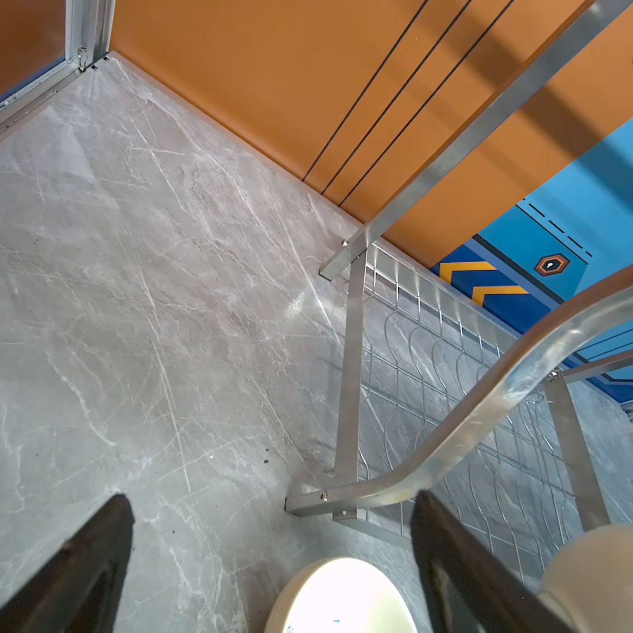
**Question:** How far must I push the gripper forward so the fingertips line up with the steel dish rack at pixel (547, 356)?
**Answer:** Roughly 79 millimeters.

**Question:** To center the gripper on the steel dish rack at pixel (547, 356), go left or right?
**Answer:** Right, as far as I can tell.

